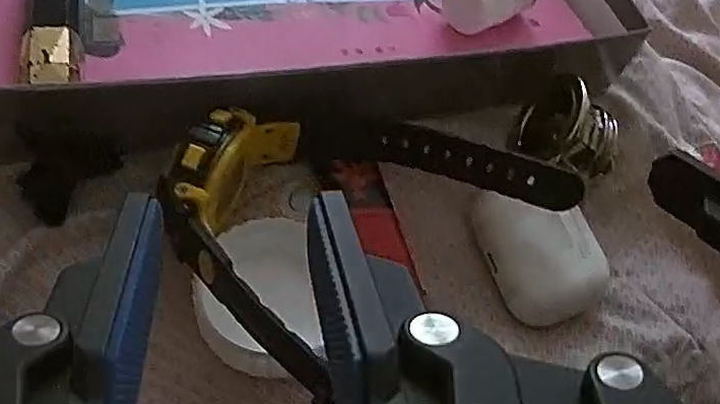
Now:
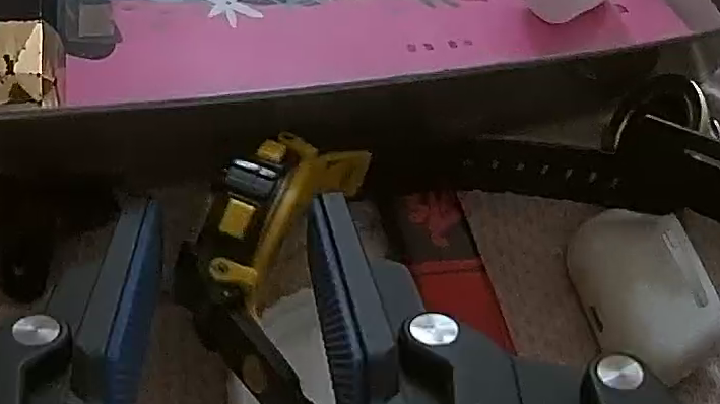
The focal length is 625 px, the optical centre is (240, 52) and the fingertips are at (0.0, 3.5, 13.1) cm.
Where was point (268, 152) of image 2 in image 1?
[218, 116]
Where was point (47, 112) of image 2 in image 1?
[72, 85]
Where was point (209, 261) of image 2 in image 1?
[175, 186]
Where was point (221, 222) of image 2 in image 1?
[183, 158]
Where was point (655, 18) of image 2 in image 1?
[560, 28]
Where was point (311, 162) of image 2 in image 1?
[252, 128]
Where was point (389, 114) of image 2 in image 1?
[316, 94]
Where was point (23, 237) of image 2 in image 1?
[50, 185]
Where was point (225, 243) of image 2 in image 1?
[186, 173]
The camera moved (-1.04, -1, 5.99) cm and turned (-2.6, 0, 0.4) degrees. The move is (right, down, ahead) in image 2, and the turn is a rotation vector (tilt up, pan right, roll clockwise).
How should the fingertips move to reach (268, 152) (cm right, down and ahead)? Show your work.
In image 1: (218, 116)
Lens distortion: small
Without the rotation = (218, 116) rotated by (2.6, 0, -0.4) degrees = (218, 88)
Parallax in y = 88 - 152 = -64 px
Pixels from centre = 88 - 52 = 36 px
Depth = (focal length × move down - pixels from centre × move ahead) / parallax = (625 × (-1) - 36 × 5.99) / (-64) = (-625 - 215.64) / (-64) = -840.64 / (-64) = 13.1 cm
Right of the camera = (x - centre x) × depth / focal length = (268 - 240) × 13.1 / 625 = 0.6 cm
Down from the camera = (y - centre y) × depth / focal length = (152 - 52) × 13.1 / 625 = 2.1 cm
Offset = (right, down, depth) - fingertips = (0.6, 2.1, 13.1) - (0.0, 3.5, 13.1) = (0.6, -1.4, 0.0) cm
Would closing now pinch that exact spot? maybe
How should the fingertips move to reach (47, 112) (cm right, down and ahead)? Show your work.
In image 1: (72, 85)
Lens distortion: small
Without the rotation = (72, 85) rotated by (2.6, 0, -0.4) degrees = (72, 58)
Parallax in y = 58 - 112 = -54 px
Pixels from centre = 58 - 52 = 6 px
Depth = (focal length × move down - pixels from centre × move ahead) / parallax = (625 × (-1) - 6 × 5.99) / (-54) = (-625 - 35.94) / (-54) = -660.94 / (-54) = 12.2 cm
Right of the camera = (x - centre x) × depth / focal length = (47 - 240) × 12.2 / 625 = -3.8 cm
Down from the camera = (y - centre y) × depth / focal length = (112 - 52) × 12.2 / 625 = 1.2 cm
Offset = (right, down, depth) - fingertips = (-3.8, 1.2, 12.2) - (0.0, 3.5, 13.1) = (-3.8, -2.3, -0.9) cm
Would closing now pinch that exact spot? no
